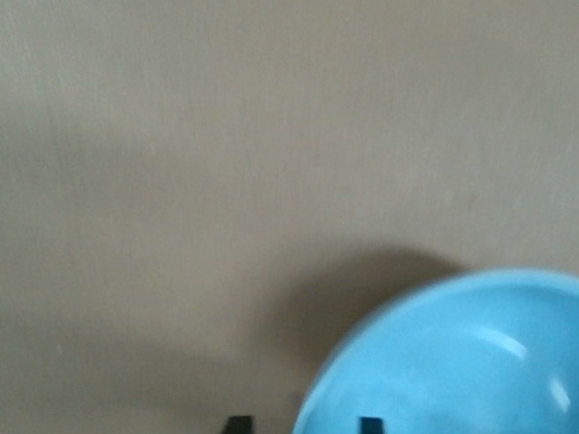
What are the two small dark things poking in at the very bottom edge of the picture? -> Probably the gripper's fingertips
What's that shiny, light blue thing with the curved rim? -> A blue bowl
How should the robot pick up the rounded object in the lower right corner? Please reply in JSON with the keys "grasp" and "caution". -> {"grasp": "pinch the rim with one finger inside and one outside", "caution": "grip gently and keep it level so it doesn't tip"}
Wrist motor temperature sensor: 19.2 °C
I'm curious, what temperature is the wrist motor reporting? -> The wrist motor is reporting 19.2 °C.
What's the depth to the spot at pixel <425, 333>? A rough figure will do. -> about 186mm
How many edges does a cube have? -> Twelve edges
